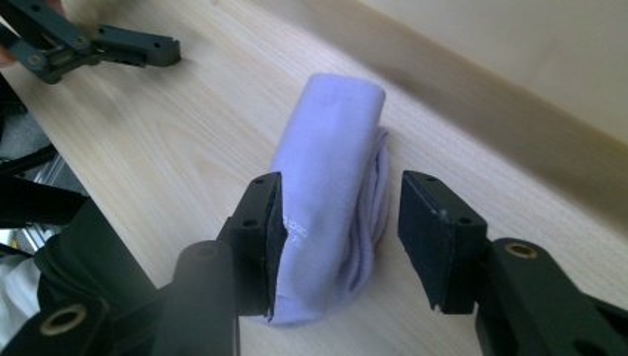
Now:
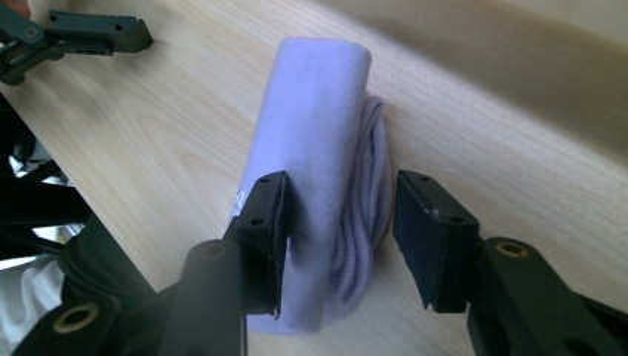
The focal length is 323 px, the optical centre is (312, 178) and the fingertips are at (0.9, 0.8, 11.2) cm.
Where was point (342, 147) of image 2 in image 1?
[360, 159]
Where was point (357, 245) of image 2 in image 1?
[362, 245]
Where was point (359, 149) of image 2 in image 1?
[368, 165]
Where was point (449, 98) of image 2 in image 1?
[438, 135]
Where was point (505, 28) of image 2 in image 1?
[482, 87]
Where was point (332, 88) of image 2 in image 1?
[356, 114]
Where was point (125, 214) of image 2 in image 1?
[132, 212]
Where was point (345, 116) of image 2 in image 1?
[365, 136]
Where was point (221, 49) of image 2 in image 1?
[246, 74]
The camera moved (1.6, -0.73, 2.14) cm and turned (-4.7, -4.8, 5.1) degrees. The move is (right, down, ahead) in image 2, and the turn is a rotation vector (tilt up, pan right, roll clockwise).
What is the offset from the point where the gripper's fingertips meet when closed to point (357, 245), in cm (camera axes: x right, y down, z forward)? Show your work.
Match in image 1: (362, 245)
Lens distortion: small
Without the rotation = (362, 245) rotated by (4.7, 4.8, -5.1) degrees = (394, 213)
Shift in x = 394 - 357 = 37 px
Pixels from centre = 394 - 312 = 82 px
Depth = (focal length × move right - pixels from centre × move ahead) / shift = (323 × 1.6 - 82 × 2.14) / 37 = (516.8 - 175.48) / 37 = 341.32 / 37 = 9.2 cm
Right of the camera = (x - centre x) × depth / focal length = (357 - 312) × 9.2 / 323 = 1.3 cm
Down from the camera = (y - centre y) × depth / focal length = (245 - 178) × 9.2 / 323 = 1.9 cm
Offset = (right, down, depth) - fingertips = (1.3, 1.9, 9.2) - (0.9, 0.8, 11.2) = (0.4, 1.1, -2.0) cm
If I closed now, would that point be between the fingertips? yes
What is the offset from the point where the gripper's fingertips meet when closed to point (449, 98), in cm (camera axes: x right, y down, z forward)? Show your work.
Match in image 1: (438, 135)
Lens distortion: small
Without the rotation = (438, 135) rotated by (4.7, 4.8, -5.1) degrees = (467, 93)
Shift in x = 467 - 449 = 18 px
Pixels from centre = 467 - 312 = 155 px
Depth = (focal length × move right - pixels from centre × move ahead) / shift = (323 × 1.6 - 155 × 2.14) / 18 = (516.8 - 331.7) / 18 = 185.1 / 18 = 10.3 cm
Right of the camera = (x - centre x) × depth / focal length = (449 - 312) × 10.3 / 323 = 4.4 cm
Down from the camera = (y - centre y) × depth / focal length = (98 - 178) × 10.3 / 323 = -2.6 cm
Offset = (right, down, depth) - fingertips = (4.4, -2.6, 10.3) - (0.9, 0.8, 11.2) = (3.5, -3.4, -0.9) cm
If I closed now, would that point be between the fingertips? no
